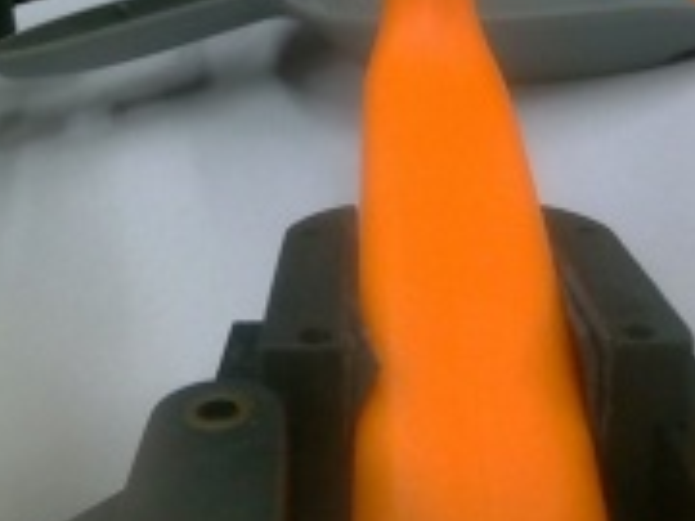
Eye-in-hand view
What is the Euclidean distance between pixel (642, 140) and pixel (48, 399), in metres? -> Approximately 0.172 m.
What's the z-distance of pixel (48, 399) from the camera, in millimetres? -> Approximately 209 mm.
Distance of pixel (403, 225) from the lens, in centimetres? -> Approximately 9.0 cm.
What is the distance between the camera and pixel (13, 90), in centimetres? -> Approximately 37.4 cm.
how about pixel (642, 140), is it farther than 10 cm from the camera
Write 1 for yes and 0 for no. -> 1
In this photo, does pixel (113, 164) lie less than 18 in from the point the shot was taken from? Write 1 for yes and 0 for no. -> 1
